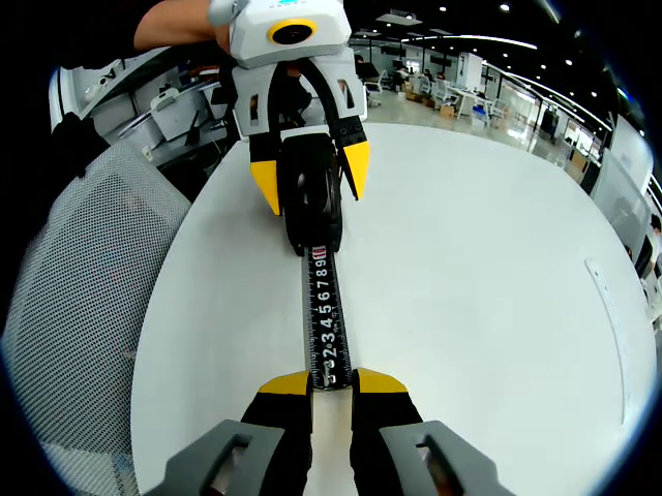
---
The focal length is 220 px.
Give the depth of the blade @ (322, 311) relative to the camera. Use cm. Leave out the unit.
14.0
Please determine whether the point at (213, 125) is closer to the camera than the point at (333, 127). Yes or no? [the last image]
No
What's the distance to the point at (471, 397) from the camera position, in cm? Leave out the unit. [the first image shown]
10.4
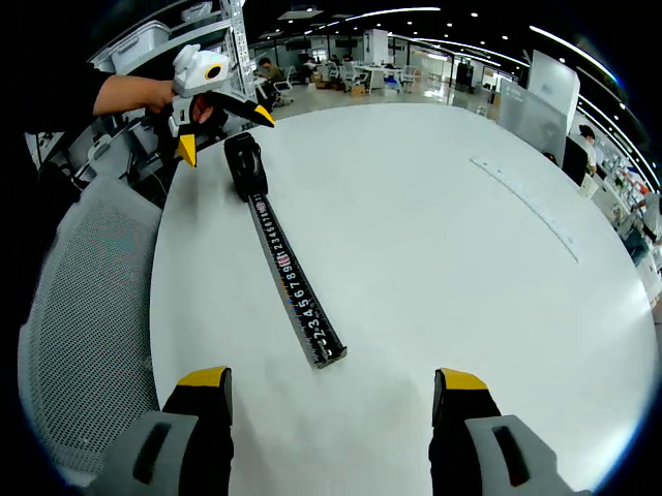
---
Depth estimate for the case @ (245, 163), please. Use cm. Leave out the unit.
25.5
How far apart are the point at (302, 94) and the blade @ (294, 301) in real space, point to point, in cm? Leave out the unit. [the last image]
484.1
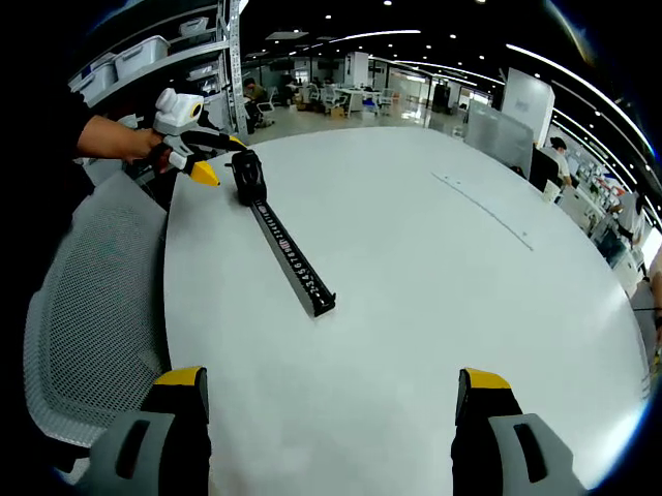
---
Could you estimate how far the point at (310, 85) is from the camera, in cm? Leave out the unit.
354.5
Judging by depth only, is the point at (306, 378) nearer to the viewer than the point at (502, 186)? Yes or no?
Yes
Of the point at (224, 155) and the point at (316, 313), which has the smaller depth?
point at (316, 313)
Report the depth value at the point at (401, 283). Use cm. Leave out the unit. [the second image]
18.9
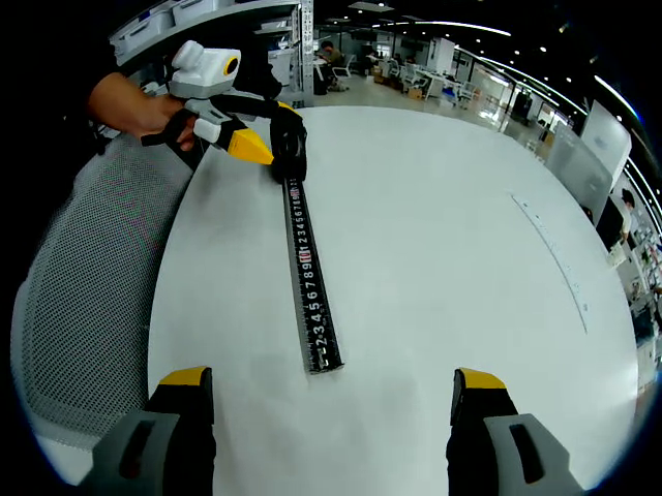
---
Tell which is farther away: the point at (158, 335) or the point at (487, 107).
point at (487, 107)
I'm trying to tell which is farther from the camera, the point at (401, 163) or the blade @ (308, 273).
point at (401, 163)
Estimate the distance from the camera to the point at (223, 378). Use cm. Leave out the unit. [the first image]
12.2
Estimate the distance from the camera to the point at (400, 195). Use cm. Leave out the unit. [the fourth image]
25.7
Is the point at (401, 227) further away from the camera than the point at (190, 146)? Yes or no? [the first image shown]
No
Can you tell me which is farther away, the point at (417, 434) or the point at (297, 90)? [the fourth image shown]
point at (297, 90)
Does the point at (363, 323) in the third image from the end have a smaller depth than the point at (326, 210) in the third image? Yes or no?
Yes
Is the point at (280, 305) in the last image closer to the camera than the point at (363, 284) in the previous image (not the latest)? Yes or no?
Yes
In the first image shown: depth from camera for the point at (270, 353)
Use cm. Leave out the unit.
13.4
